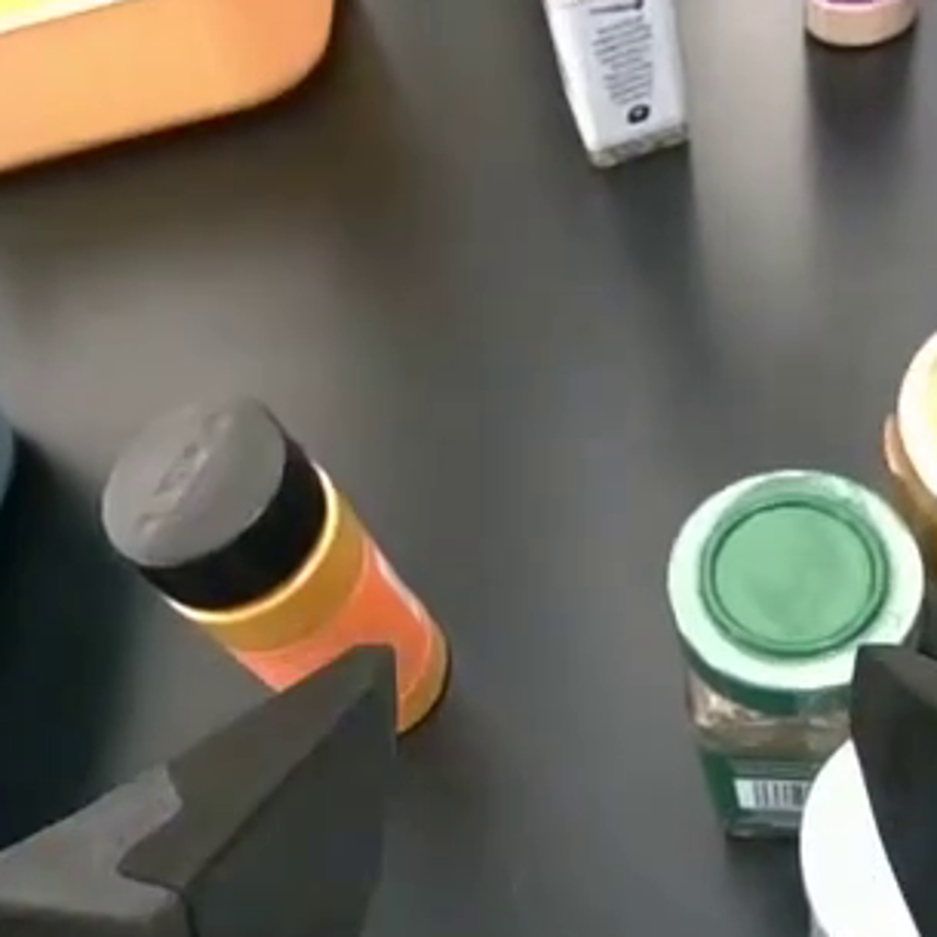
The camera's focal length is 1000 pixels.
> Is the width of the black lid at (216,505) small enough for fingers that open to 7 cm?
Yes
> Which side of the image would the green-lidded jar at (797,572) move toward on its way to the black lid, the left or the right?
left
